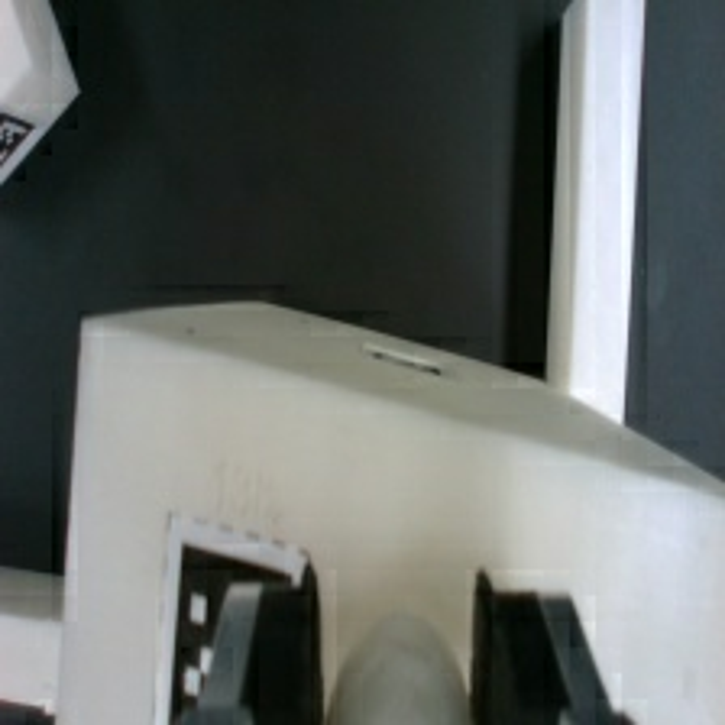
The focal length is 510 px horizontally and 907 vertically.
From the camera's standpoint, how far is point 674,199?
0.215 metres

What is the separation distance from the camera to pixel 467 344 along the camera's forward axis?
0.221m

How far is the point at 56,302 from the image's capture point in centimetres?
22.9

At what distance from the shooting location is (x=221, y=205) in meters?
0.224

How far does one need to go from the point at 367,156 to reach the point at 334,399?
12.9cm

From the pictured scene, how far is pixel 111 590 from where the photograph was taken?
0.350ft

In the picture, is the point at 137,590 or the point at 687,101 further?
the point at 687,101

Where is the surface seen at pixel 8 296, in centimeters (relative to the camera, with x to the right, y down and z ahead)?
(-16.2, -1.5, 23.0)

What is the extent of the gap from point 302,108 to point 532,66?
98mm

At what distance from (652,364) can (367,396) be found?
0.166 m

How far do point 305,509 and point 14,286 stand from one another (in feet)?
0.642

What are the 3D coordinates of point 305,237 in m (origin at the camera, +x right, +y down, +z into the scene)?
(-0.027, -0.029, 0.223)

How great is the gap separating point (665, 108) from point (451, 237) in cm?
9.3

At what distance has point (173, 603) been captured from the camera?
10.6cm

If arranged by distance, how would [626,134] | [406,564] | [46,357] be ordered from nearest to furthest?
[406,564] < [626,134] < [46,357]

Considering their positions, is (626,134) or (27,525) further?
(27,525)

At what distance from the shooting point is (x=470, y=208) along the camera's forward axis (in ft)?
0.719

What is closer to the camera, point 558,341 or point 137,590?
point 137,590

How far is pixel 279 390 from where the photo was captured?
10.3 cm

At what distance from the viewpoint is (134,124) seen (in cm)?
22.5

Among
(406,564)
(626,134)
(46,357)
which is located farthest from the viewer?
(46,357)

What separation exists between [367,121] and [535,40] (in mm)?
73

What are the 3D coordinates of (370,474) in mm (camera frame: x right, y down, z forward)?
(1, 13, 104)
